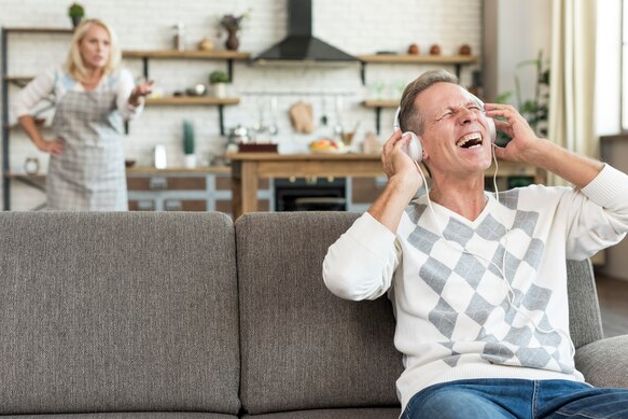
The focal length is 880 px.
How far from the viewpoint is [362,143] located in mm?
8108

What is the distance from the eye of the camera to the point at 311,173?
5.45 metres

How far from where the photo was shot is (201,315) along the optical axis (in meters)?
1.94

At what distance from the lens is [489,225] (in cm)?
189

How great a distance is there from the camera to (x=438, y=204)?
1931 millimetres

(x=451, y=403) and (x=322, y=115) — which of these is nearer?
(x=451, y=403)

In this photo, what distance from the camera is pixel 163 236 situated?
1.98 m

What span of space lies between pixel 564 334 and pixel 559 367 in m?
0.10

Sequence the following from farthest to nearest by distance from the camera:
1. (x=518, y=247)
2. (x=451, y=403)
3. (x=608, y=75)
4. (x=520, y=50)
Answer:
(x=520, y=50) > (x=608, y=75) > (x=518, y=247) > (x=451, y=403)

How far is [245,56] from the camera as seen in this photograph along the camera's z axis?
25.3 feet

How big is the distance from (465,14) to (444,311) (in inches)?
271

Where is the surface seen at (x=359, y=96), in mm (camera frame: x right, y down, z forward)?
(416, -1041, 8138)

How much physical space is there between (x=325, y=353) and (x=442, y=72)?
0.69 metres

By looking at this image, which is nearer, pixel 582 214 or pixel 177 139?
pixel 582 214

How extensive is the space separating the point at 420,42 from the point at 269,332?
6579 millimetres

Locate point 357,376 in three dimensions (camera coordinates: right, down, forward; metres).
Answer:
(0.09, 0.36, 1.93)

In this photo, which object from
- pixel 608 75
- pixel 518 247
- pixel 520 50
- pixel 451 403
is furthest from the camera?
pixel 520 50

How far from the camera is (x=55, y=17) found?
757 cm

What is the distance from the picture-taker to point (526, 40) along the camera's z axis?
25.4 feet

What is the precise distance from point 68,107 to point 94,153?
0.26 meters

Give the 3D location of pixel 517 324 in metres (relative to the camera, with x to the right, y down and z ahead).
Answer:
(0.40, 0.23, 1.75)

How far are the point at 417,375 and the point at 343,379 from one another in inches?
9.0

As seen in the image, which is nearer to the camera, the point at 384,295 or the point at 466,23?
the point at 384,295
